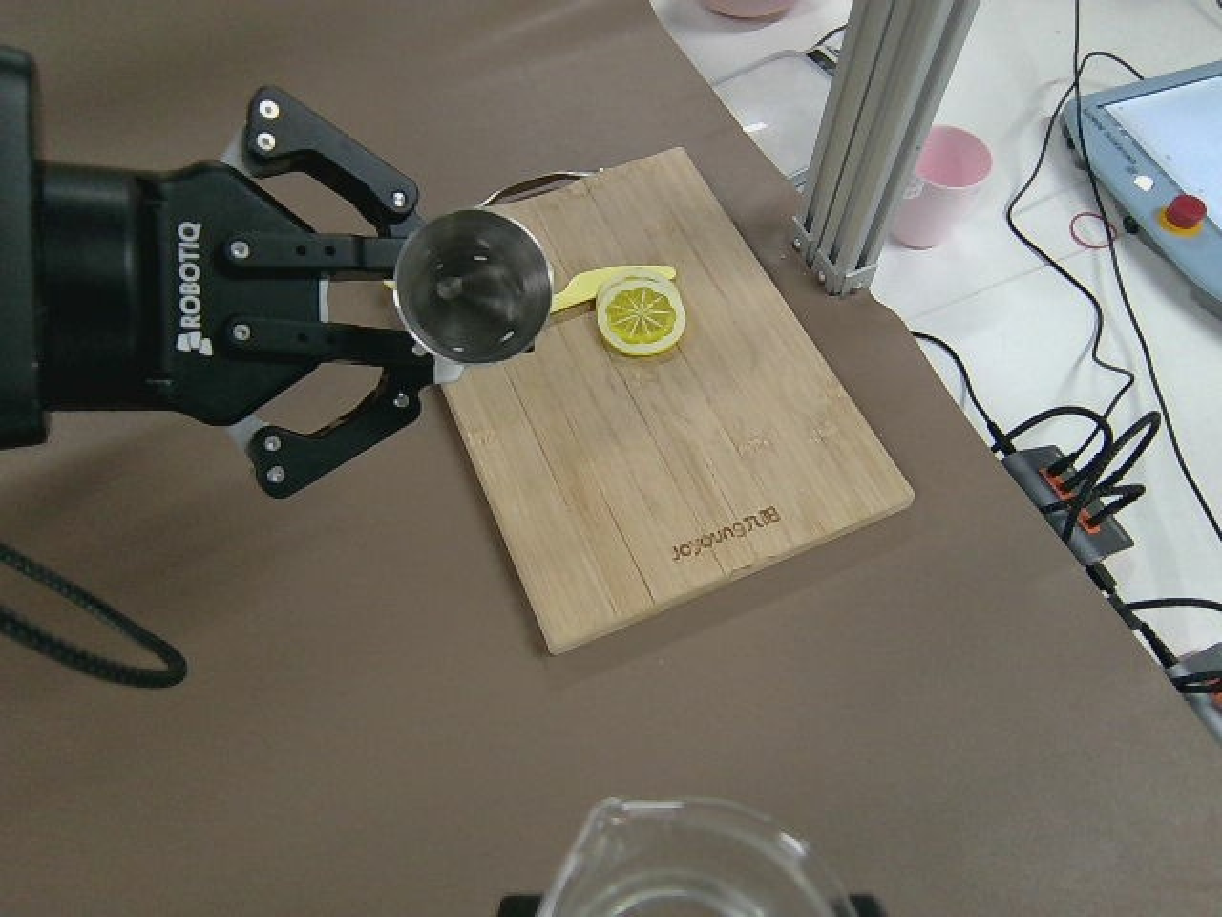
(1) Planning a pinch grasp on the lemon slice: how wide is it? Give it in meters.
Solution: Around 0.06 meters, I'd say.
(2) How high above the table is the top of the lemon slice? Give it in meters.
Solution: Its top is 0.03 meters up.
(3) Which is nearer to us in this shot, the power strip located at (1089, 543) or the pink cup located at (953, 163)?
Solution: The power strip is closest.
